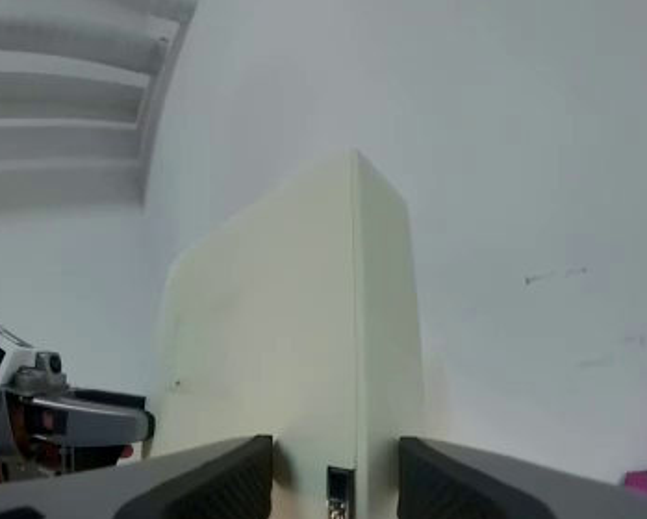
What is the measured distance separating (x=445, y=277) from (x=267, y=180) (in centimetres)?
34.8

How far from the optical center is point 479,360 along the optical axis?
302mm

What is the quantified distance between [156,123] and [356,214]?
3.278ft

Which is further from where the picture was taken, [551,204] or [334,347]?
[551,204]

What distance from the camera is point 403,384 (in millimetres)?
106

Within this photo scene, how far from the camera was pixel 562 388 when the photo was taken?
0.24 metres

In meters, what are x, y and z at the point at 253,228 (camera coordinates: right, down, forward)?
(-0.038, -0.017, 0.152)

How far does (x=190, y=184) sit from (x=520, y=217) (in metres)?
0.71

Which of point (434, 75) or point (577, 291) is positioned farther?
point (434, 75)

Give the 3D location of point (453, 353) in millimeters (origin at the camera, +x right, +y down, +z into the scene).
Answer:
(166, 117, 324)

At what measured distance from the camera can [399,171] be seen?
354 mm

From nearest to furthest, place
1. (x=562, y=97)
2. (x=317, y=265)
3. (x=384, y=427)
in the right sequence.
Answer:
(x=384, y=427) → (x=317, y=265) → (x=562, y=97)

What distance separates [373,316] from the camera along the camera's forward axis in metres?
0.11

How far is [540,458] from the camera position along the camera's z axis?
9.65 inches

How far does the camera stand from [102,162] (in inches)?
33.50

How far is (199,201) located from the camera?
662mm

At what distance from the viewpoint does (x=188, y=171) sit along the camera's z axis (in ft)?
2.26

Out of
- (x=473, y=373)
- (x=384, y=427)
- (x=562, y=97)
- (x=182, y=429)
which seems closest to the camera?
(x=384, y=427)

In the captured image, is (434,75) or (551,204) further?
(434,75)

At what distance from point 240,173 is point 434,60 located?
39.9 cm

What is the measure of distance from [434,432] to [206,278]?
37.2 cm

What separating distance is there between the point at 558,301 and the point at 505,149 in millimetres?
177

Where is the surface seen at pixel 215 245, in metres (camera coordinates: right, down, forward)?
(-0.067, -0.009, 0.170)
